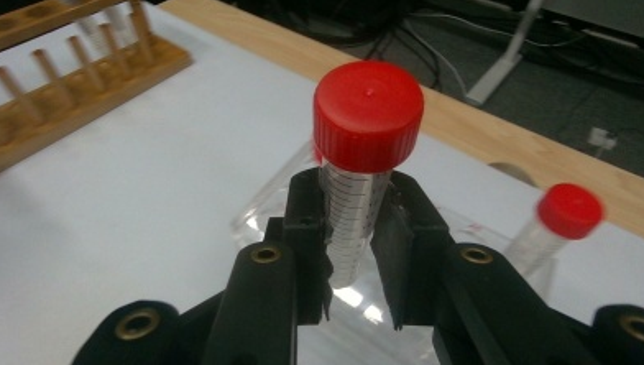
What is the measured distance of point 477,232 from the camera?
0.643 ft

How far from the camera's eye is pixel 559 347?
4.9 centimetres

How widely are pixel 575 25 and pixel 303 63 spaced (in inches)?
69.52

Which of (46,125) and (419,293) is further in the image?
(46,125)

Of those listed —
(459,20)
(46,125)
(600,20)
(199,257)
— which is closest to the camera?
(199,257)

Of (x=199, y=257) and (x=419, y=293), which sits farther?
(x=199, y=257)

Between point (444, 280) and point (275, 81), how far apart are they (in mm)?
355

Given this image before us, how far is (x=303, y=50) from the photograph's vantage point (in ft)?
1.549

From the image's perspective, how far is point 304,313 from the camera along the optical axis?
0.081 metres

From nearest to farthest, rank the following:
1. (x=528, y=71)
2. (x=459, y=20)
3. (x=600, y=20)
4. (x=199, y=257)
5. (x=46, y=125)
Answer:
(x=199, y=257)
(x=46, y=125)
(x=600, y=20)
(x=528, y=71)
(x=459, y=20)

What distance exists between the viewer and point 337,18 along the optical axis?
1.609m

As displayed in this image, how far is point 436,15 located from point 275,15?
820 millimetres

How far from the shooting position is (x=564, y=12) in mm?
1317

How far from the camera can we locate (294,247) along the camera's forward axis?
3.00 inches

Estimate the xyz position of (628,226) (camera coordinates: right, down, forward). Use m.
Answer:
(0.262, 0.037, 0.309)

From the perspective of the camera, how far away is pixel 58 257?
254mm

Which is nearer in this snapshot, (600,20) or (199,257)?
(199,257)

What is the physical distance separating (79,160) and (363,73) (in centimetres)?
33.7

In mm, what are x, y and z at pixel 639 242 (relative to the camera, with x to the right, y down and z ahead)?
(244, 46, 278)

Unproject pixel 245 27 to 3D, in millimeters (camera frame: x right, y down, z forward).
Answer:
(-109, -222, 505)

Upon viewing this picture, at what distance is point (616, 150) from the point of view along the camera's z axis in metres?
1.213

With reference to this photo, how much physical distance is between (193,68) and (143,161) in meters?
0.145

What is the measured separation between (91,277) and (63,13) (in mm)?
234
